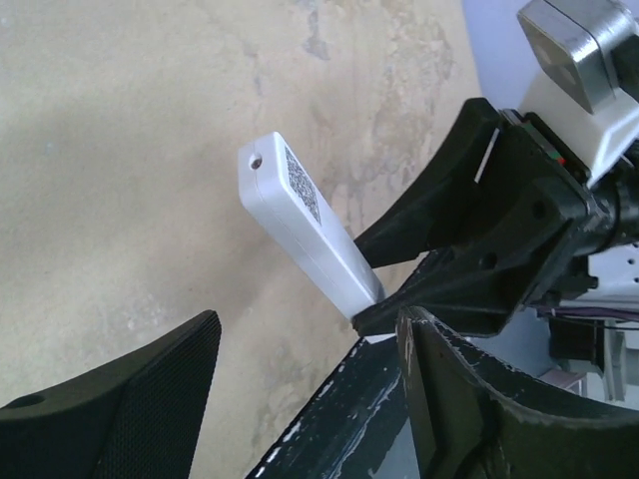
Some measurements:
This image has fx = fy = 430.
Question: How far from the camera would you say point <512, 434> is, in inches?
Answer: 2.5in

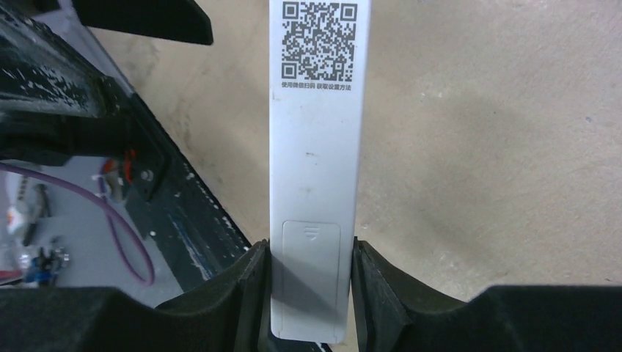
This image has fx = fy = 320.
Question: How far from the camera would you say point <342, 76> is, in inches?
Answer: 4.3in

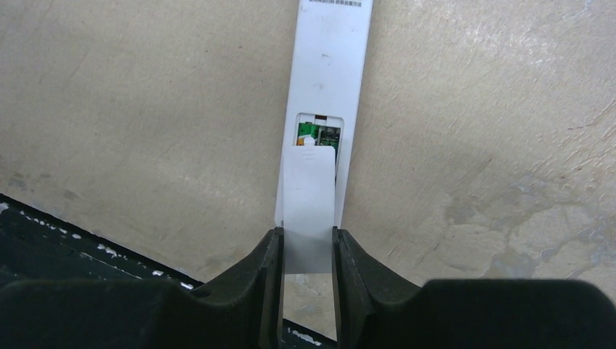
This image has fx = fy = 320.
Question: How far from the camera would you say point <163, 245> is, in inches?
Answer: 7.8in

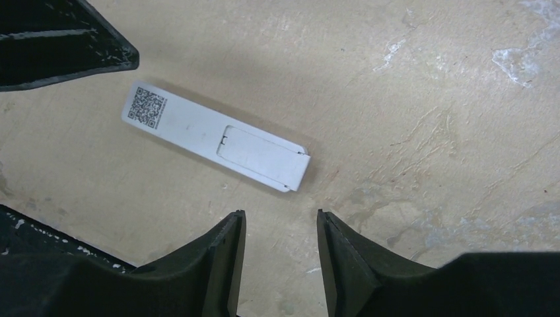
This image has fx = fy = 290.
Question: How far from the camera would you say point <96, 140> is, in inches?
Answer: 10.1in

